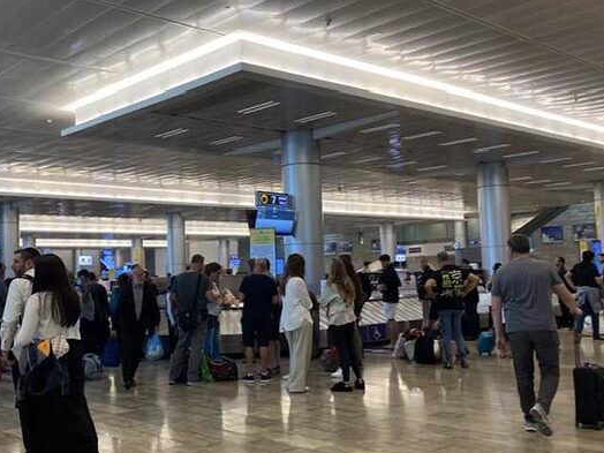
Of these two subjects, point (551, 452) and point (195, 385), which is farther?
point (195, 385)

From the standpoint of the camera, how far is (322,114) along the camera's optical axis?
13.3m

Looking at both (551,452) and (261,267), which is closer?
(551,452)

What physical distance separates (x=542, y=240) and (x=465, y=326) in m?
34.9

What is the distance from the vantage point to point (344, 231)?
54908 mm

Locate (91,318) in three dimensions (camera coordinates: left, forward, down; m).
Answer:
(3.13, 10.11, 1.37)

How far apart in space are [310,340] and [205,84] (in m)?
4.38

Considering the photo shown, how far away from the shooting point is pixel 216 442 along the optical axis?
613 cm

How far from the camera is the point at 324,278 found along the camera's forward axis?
14838 millimetres

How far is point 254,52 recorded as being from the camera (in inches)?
411

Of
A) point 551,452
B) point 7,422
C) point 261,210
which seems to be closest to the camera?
point 551,452

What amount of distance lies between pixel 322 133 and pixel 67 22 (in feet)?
21.1

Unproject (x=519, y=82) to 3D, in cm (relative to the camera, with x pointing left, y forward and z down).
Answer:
(-419, 1383, -279)

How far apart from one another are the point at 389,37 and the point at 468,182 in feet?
59.9

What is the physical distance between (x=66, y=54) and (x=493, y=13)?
651 cm

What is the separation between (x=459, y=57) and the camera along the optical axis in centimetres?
1196

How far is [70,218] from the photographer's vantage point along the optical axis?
4038cm

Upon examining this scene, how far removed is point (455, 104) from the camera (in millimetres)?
14002

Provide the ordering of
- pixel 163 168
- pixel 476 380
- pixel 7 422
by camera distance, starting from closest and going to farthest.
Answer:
1. pixel 7 422
2. pixel 476 380
3. pixel 163 168

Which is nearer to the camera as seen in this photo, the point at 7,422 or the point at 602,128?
the point at 7,422

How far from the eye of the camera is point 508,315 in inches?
249

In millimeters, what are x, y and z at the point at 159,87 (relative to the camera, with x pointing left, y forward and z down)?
(2460, 11876, -2411)

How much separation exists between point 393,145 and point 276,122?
456 cm
